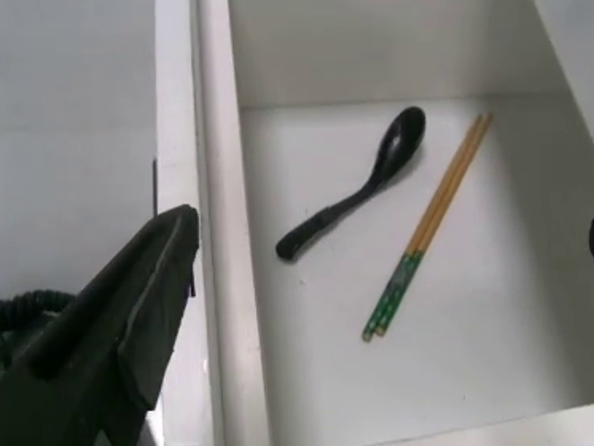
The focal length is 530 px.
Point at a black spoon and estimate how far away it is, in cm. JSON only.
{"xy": [398, 145], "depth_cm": 42.6}
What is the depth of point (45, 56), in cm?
92.2
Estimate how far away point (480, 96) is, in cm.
47.5
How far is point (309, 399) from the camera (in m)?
0.358
